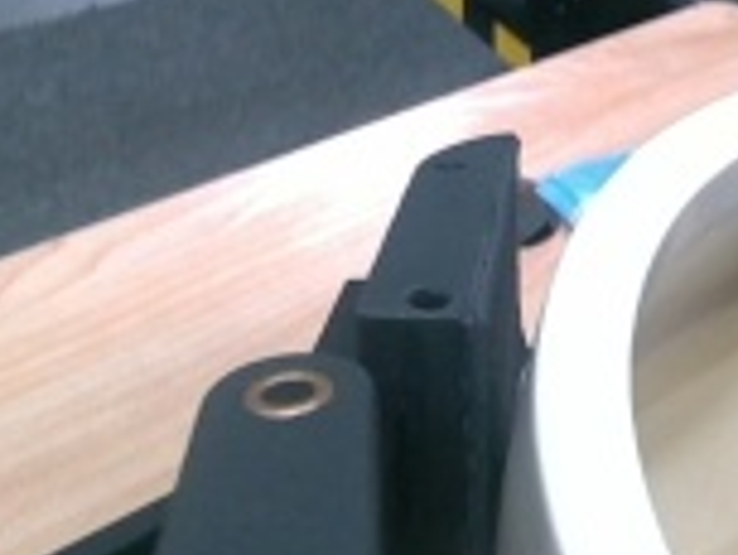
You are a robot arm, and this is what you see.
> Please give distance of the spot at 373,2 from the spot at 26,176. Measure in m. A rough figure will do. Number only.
0.6
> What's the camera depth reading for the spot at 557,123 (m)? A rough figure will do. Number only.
0.5
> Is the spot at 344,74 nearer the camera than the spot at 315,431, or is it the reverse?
spot at 315,431
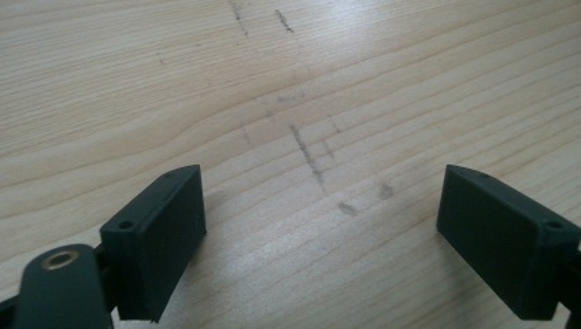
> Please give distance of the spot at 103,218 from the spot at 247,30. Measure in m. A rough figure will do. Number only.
0.1
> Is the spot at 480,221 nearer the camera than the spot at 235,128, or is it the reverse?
spot at 480,221
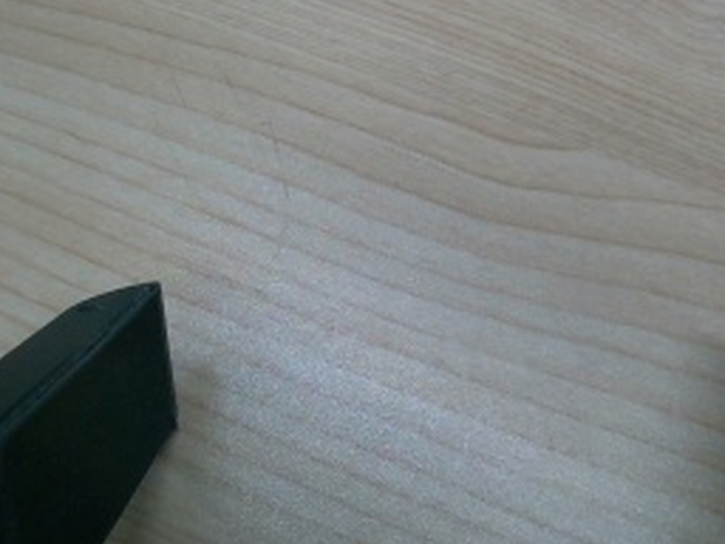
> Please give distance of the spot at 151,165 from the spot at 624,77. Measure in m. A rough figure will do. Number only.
0.1
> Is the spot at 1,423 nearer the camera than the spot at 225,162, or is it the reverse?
spot at 1,423
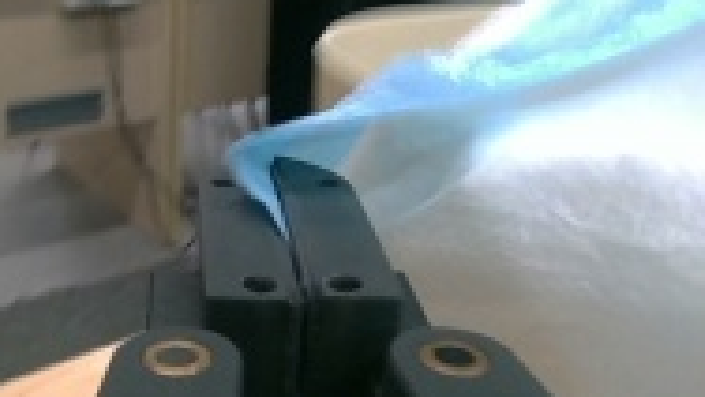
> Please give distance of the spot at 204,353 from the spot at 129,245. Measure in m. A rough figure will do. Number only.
1.8
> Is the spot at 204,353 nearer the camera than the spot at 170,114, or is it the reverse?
spot at 204,353
